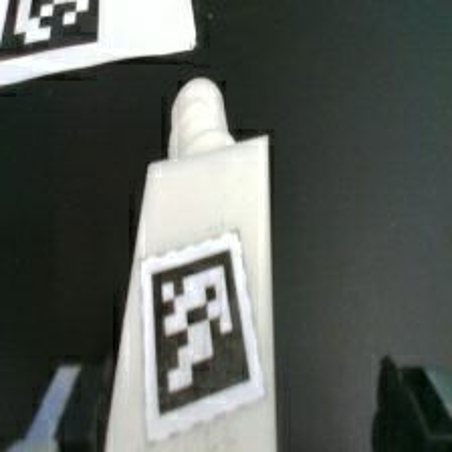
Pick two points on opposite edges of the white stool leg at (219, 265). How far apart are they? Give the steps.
Actual size ≈ 3.4 cm
Endpoints: (134, 265), (271, 265)
Size in pixels = 271 - 134 = 137 px
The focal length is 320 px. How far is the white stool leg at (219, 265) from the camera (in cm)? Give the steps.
Distance from the camera = focal length * actual size / size in pixels = 320 * 3.4 / 137 = 7.9 cm
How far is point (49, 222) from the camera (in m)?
0.125
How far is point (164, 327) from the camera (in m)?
0.073
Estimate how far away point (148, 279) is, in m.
0.078
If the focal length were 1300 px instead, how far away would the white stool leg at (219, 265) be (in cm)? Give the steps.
Distance from the camera = focal length * actual size / size in pixels = 1300 * 3.4 / 137 = 32.3 cm
